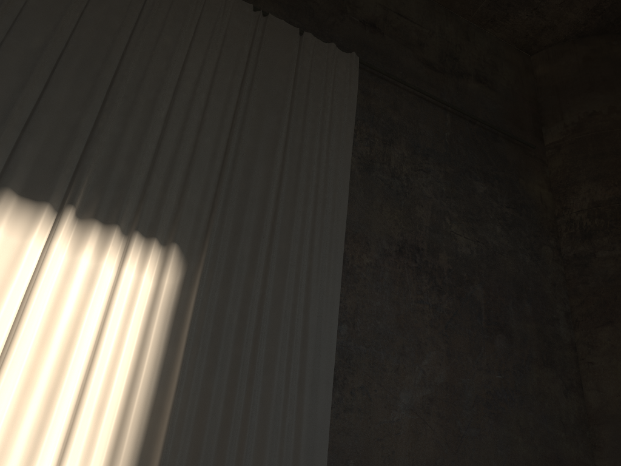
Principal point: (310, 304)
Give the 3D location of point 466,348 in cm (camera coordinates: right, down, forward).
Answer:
(201, 56, 685)

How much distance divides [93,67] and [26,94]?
857 millimetres

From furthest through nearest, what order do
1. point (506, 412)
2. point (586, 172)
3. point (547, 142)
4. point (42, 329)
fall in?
point (547, 142) > point (586, 172) > point (506, 412) > point (42, 329)

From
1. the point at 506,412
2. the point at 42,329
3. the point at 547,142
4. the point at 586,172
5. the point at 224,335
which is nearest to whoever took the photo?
the point at 42,329

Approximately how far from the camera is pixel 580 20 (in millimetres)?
10201

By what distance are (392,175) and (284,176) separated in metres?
1.91

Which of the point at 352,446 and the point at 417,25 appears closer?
the point at 352,446

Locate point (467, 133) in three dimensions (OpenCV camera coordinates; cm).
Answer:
(261, -285, 884)

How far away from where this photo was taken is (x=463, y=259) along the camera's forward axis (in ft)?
24.7

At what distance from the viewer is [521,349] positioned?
7.28 metres

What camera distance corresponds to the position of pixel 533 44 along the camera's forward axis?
10.7 metres

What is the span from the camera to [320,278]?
19.9 ft

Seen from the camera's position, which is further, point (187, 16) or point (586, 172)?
point (586, 172)

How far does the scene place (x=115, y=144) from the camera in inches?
223

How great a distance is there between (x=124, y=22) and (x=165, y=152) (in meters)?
1.88

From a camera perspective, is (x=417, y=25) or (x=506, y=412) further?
(x=417, y=25)

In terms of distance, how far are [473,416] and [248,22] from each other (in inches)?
237

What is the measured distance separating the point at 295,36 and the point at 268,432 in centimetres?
573

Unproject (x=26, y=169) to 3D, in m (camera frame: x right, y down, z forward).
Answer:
(-2.72, -1.30, 5.10)

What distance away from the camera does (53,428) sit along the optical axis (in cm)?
431

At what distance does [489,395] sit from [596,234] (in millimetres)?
3625

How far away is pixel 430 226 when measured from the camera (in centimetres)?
751

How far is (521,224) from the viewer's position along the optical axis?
332 inches
